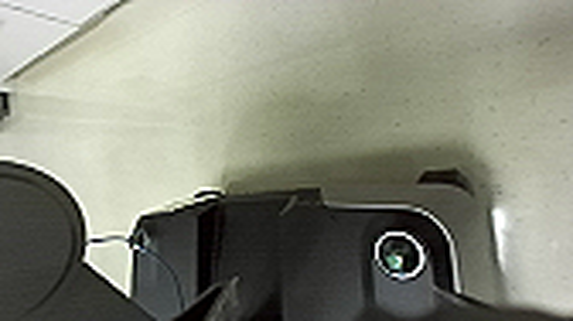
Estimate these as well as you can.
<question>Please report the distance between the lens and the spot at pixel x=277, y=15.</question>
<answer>78 cm.</answer>
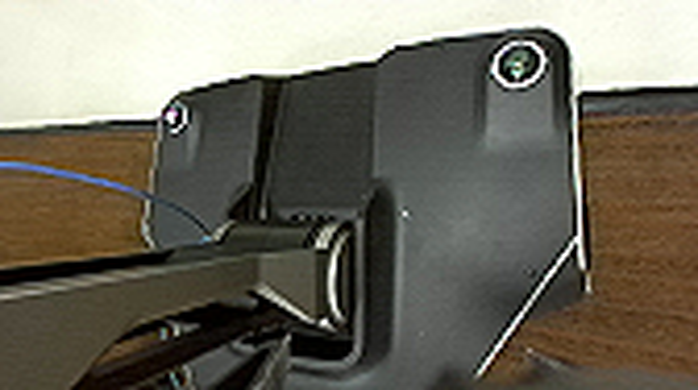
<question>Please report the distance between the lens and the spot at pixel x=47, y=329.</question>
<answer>19 cm.</answer>
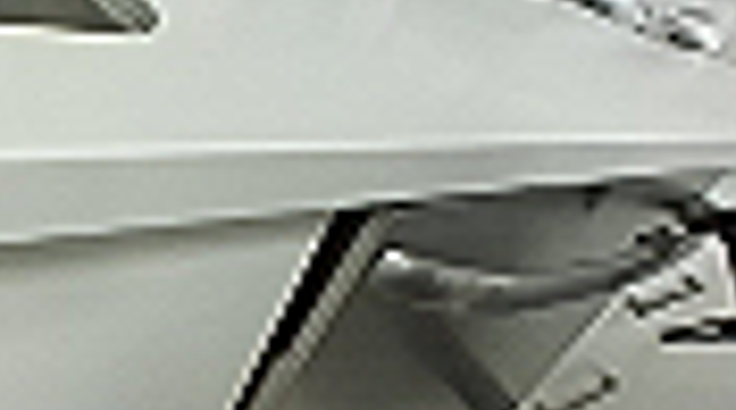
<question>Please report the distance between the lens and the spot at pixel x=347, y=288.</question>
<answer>48 cm.</answer>
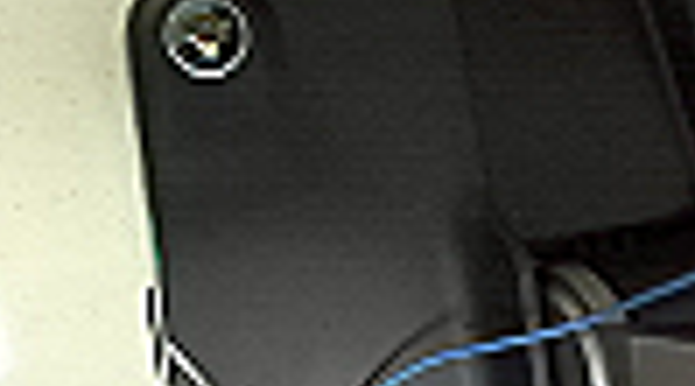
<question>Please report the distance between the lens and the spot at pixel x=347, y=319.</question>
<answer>41 cm.</answer>
